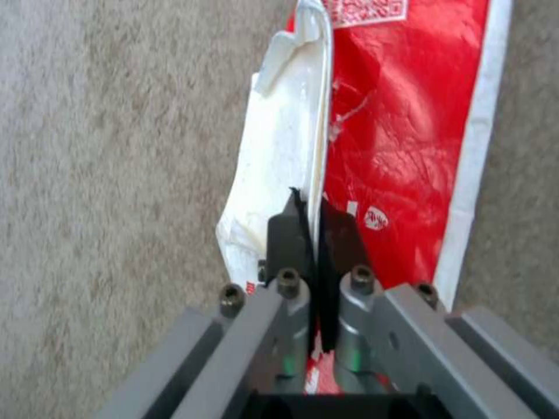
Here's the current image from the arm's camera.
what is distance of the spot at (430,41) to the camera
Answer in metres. 0.118 m
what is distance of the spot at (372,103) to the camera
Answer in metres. 0.126 m
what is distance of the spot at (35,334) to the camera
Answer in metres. 0.213 m
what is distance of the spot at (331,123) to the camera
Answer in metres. 0.131 m
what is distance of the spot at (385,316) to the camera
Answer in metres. 0.078 m
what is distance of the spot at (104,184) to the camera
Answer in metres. 0.199 m
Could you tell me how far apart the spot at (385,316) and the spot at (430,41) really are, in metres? 0.090 m
